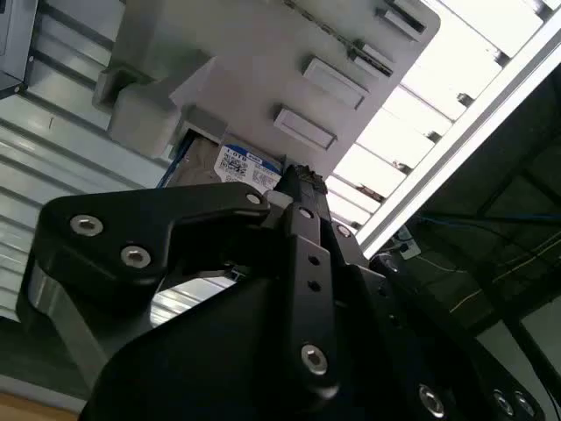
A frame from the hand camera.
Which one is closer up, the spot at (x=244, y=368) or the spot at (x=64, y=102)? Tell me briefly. The spot at (x=244, y=368) is nearer the lens.
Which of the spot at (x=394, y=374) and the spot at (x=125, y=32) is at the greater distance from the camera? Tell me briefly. The spot at (x=125, y=32) is the farther one.
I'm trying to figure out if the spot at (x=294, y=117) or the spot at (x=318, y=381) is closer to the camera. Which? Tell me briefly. The spot at (x=318, y=381) is closest.
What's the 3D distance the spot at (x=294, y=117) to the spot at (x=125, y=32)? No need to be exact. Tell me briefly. Looks like 15 cm.
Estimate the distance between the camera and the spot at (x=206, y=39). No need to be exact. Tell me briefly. The spot at (x=206, y=39) sits about 28 cm away.
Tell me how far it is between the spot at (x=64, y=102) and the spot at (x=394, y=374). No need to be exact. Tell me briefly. About 35 cm, straight-line.
